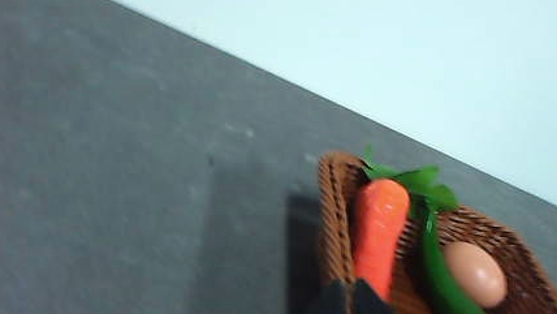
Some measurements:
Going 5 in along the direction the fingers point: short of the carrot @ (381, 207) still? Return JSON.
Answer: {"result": true}
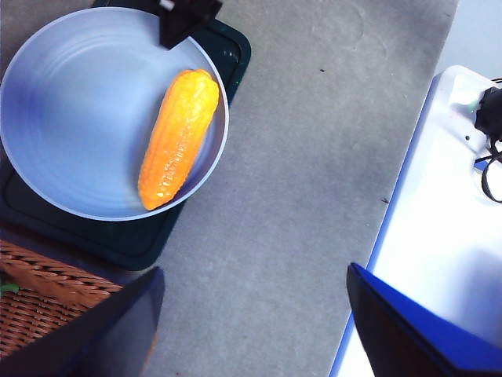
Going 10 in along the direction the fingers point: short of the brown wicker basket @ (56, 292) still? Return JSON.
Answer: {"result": false}
